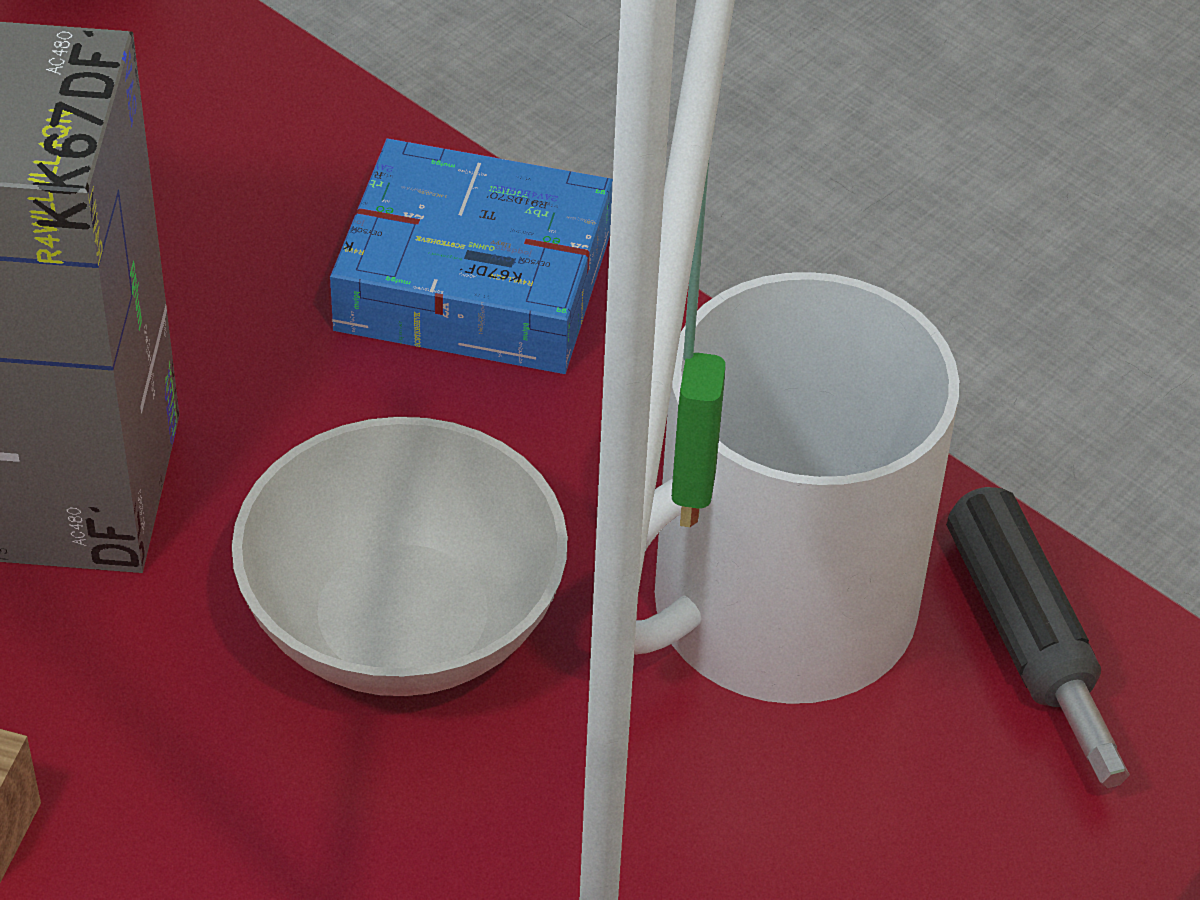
To pick up the box at column 472, row 255, how wide is it across, in mm? 85 mm
Width of the bowl at column 399, row 554 please. In mm, please. 99 mm
Given the plug at column 697, row 434 and the box at column 472, row 255, return the one closer to the camera. The plug
